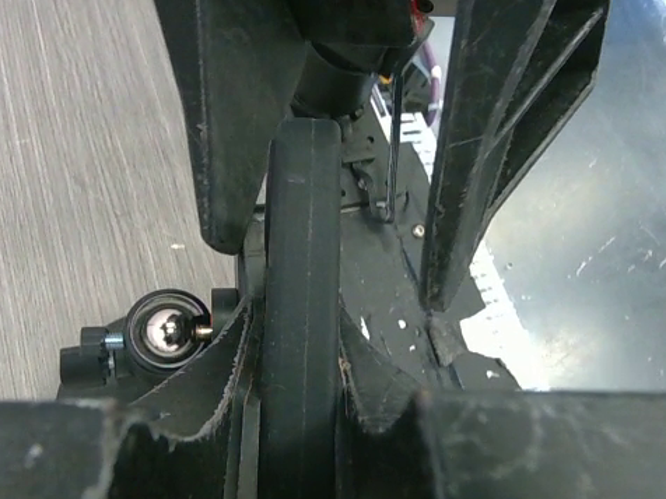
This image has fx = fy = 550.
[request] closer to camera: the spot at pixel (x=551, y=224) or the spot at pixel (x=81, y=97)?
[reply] The spot at pixel (x=81, y=97).
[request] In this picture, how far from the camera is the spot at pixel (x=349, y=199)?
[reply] Around 40.6cm.
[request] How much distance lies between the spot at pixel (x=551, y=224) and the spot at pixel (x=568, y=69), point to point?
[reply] Around 33.9cm.
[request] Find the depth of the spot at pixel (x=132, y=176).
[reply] Around 36.8cm.
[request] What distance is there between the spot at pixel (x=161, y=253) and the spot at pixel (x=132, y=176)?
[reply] Around 6.0cm.
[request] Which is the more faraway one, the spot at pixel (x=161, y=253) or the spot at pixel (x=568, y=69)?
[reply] The spot at pixel (x=161, y=253).
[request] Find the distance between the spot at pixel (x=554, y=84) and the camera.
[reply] Around 14.4cm.
